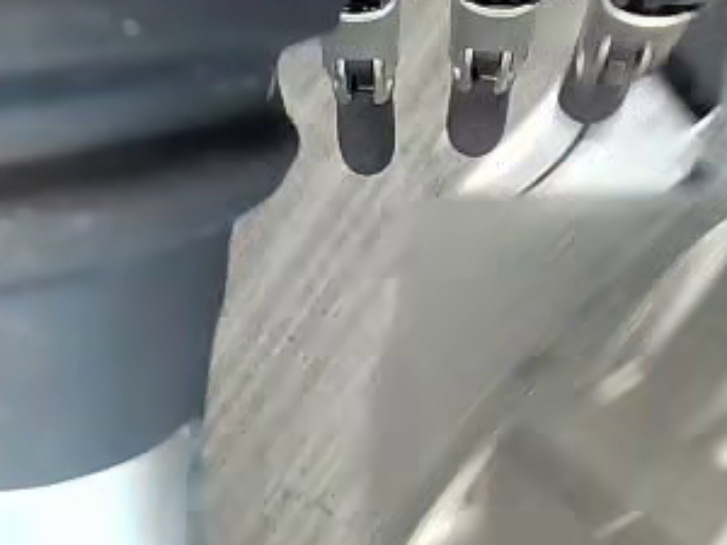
The depth at the surface at [212, 141] is 6 cm.
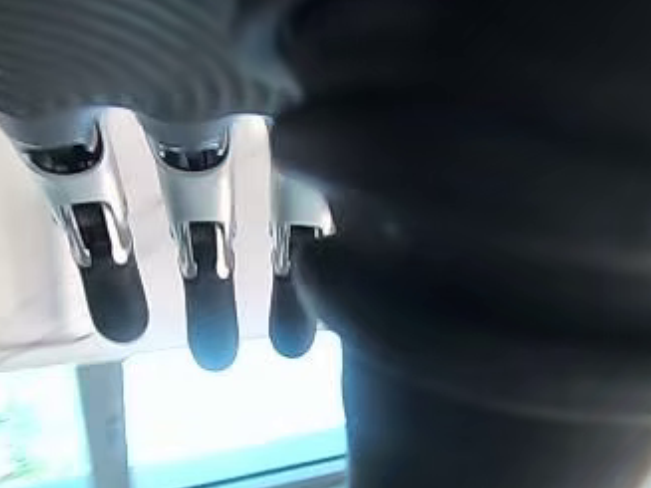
The depth at the surface at [347, 72] is 6 cm.
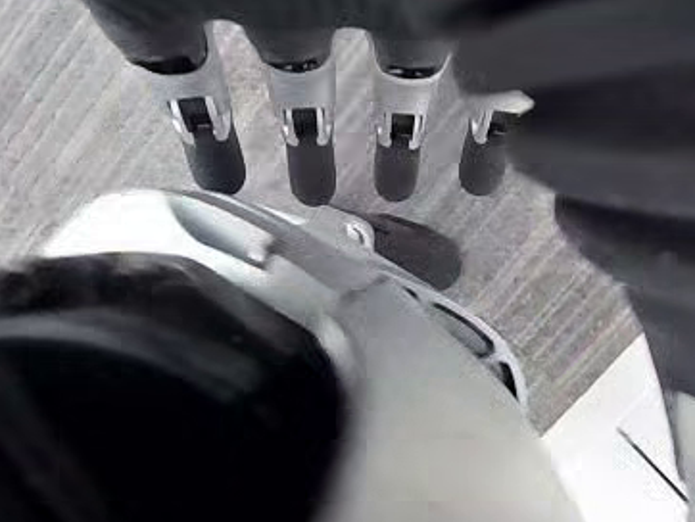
The depth at the surface at [619, 110] is 6 cm.
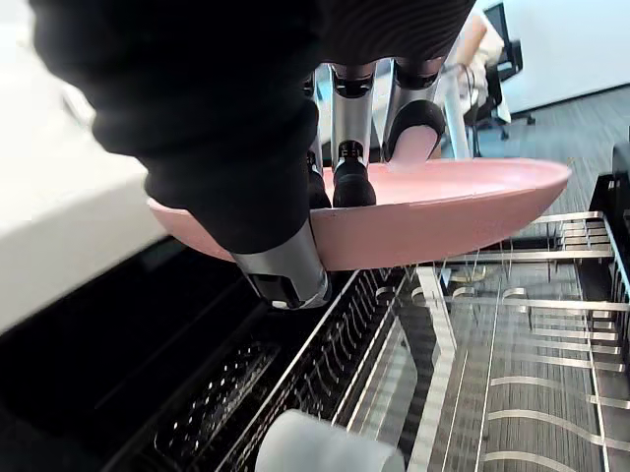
The depth at the surface at [391, 285] is 58 cm.
